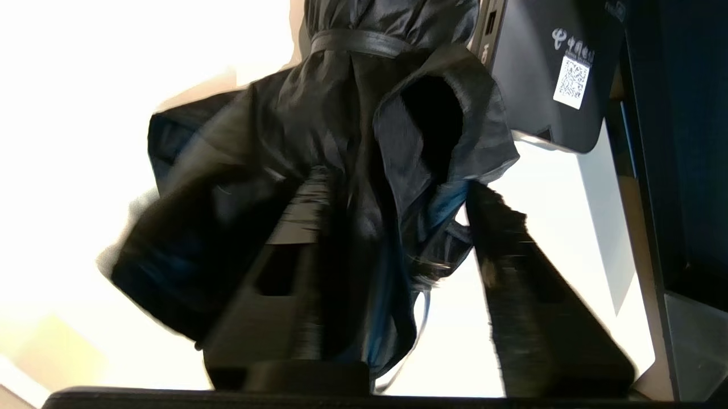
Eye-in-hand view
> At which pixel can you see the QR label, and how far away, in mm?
[572, 83], 216 mm
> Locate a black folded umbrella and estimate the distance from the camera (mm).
[340, 130], 127 mm
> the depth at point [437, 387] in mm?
290 mm.
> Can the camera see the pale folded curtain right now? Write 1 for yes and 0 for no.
0
